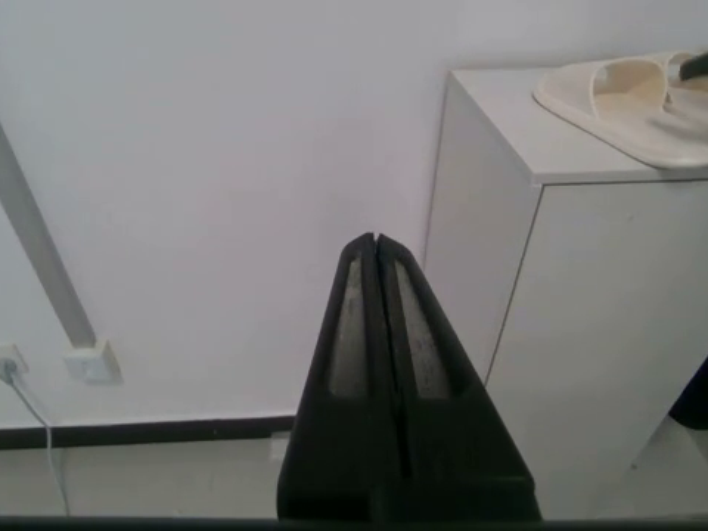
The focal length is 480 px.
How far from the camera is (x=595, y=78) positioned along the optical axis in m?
0.481

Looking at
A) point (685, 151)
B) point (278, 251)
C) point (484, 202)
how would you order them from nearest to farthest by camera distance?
point (685, 151)
point (484, 202)
point (278, 251)

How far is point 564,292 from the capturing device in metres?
0.428

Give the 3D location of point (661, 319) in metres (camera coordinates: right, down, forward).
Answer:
(0.293, 0.052, 0.472)

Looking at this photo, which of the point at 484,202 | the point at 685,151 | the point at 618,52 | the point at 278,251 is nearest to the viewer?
the point at 685,151

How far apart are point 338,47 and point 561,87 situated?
24.5 cm

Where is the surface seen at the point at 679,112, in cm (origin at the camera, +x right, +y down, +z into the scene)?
(29.2, -13.7, 44.7)

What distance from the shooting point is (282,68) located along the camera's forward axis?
22.24 inches

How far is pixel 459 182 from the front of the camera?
0.558m

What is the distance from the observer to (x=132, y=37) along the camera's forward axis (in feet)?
1.744

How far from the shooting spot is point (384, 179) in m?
0.663

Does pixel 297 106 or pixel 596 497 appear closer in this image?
pixel 297 106

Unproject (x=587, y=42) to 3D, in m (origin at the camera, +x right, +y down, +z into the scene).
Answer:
(0.273, -0.261, 0.579)

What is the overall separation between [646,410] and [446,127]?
412 millimetres

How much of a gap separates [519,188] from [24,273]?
702mm

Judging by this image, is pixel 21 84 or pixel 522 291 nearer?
pixel 522 291

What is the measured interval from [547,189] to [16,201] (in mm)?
643

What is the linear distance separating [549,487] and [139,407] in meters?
0.729

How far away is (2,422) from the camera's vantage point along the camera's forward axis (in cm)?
91.1

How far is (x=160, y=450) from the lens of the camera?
969 mm

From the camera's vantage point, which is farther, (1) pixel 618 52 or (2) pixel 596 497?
(2) pixel 596 497

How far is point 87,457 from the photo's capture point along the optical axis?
954 millimetres

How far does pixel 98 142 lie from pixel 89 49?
111 mm
